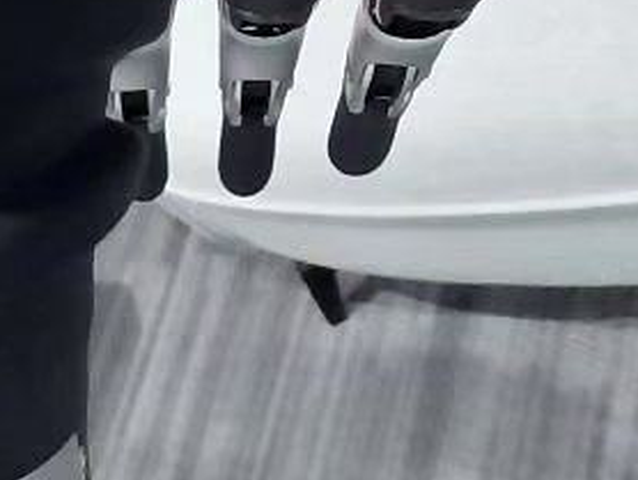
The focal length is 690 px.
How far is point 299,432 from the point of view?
2.417 ft

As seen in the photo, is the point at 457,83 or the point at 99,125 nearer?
the point at 99,125

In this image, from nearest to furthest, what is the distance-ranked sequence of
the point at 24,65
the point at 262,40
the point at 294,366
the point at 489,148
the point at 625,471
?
the point at 24,65
the point at 262,40
the point at 489,148
the point at 625,471
the point at 294,366

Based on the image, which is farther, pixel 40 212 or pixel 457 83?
pixel 457 83

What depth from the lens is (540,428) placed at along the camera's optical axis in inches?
25.63

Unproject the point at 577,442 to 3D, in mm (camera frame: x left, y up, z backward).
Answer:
(-209, -171, -636)

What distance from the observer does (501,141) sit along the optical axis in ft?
1.126

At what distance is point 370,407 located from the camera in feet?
2.358

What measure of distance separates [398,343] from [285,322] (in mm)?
136

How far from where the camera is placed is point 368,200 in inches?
15.22

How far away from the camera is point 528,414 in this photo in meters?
0.661

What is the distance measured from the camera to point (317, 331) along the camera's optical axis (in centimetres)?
78.8

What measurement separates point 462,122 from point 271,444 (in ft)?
1.605

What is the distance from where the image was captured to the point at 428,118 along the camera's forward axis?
35.9cm

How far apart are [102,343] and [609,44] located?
0.775m

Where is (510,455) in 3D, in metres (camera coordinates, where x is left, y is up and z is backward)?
(-0.162, -0.189, -0.648)

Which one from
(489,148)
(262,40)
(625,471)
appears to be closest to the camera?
(262,40)

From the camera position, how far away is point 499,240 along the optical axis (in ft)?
1.245

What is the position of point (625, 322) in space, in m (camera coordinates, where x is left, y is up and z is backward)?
(-0.252, -0.074, -0.671)

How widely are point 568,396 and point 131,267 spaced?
58.6 centimetres

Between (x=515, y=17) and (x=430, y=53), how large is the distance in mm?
222

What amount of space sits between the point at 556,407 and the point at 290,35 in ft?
1.935

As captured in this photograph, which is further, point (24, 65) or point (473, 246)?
point (473, 246)
